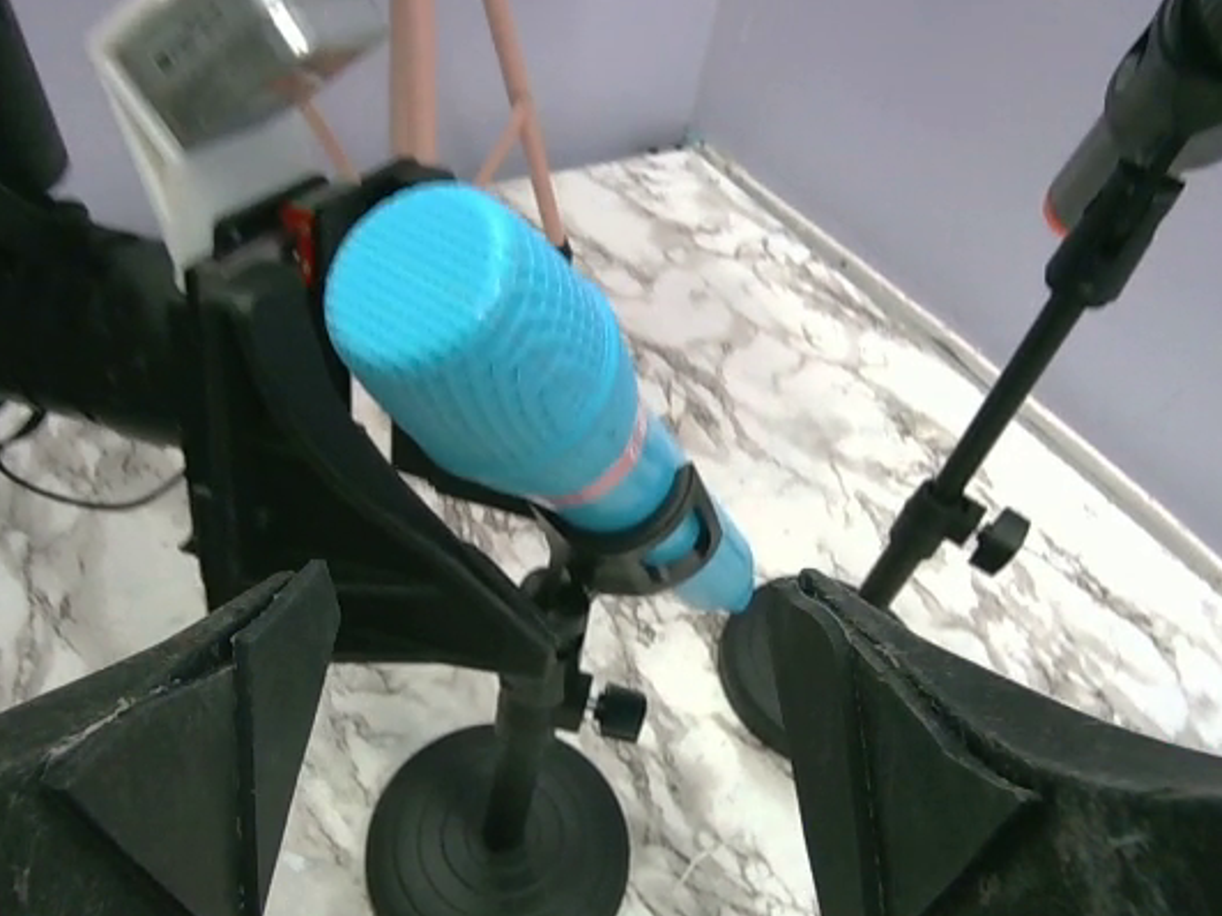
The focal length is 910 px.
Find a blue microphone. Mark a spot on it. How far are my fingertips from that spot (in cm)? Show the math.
Where the fingertips would meet: at (553, 592), depth ~ 14.9 cm
Blue microphone: at (493, 353), depth ~ 13.9 cm
Forward = object depth - fingertip depth = 13.9 - 14.9 = -1.0 cm
Right of the fingertips ~ -0.9 cm
Down from the fingertips ~ -3.8 cm
Distance = sqrt(forward**2 + right**2 + down**2) = sqrt((-1.0)**2 + (-0.9)**2 + (-3.8)**2) = 4.0 cm
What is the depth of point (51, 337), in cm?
22.8
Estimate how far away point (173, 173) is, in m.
0.186
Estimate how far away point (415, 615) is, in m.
0.230
